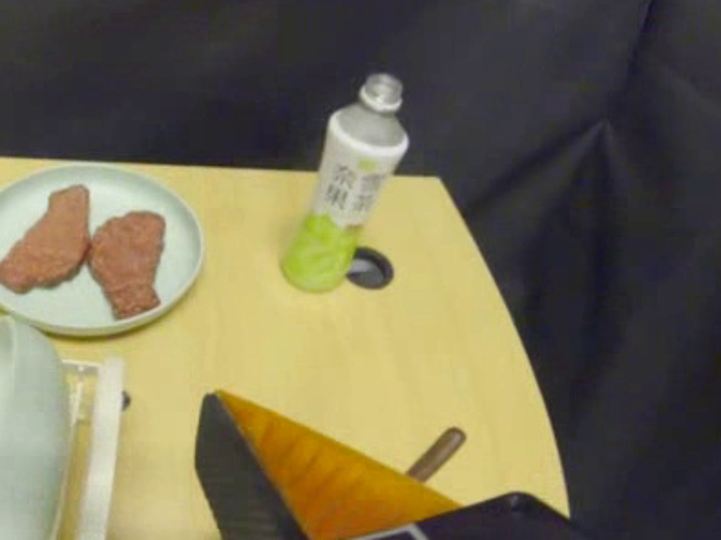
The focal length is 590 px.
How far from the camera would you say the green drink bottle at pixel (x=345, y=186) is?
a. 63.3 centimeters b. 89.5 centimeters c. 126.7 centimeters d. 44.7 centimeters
d
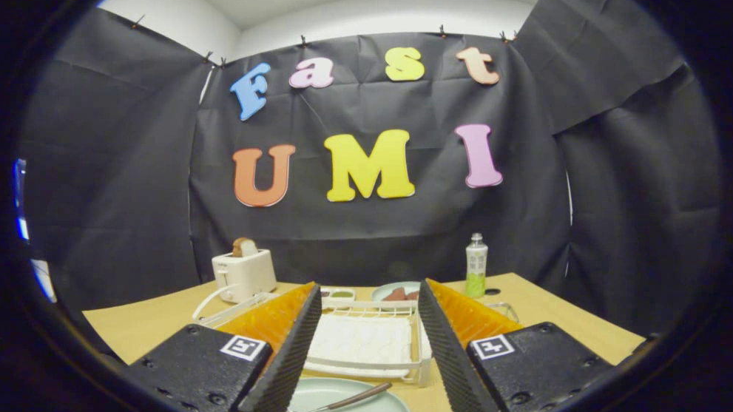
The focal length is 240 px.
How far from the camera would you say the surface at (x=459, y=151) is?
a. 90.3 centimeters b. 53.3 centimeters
a
